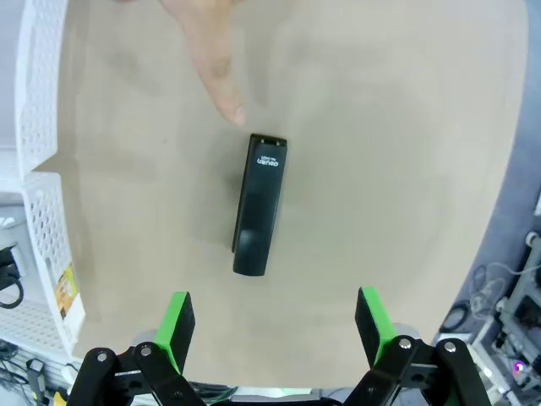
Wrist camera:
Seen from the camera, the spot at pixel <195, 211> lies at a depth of 287 mm.
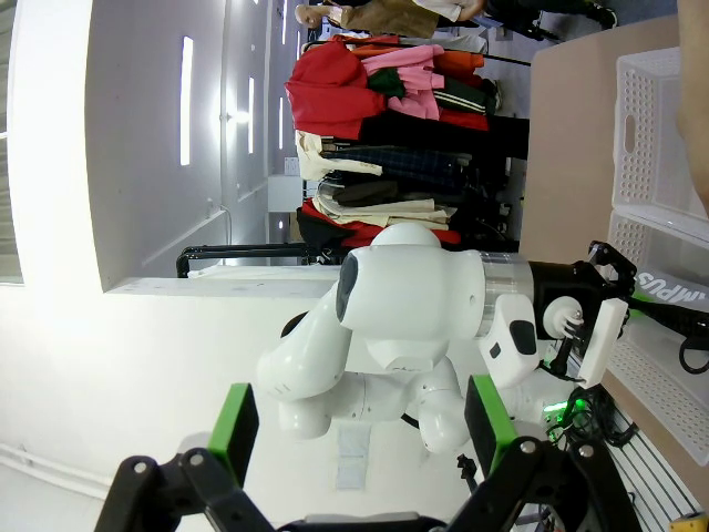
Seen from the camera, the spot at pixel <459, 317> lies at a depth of 345 mm.
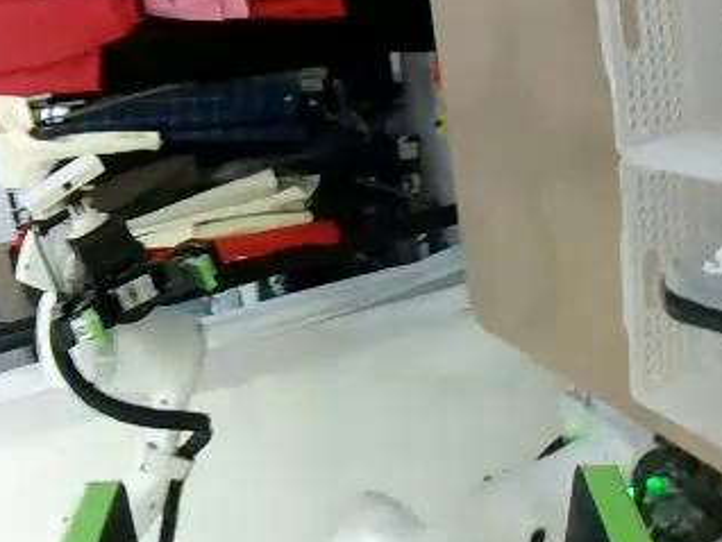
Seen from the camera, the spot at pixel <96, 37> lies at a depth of 1675 mm.
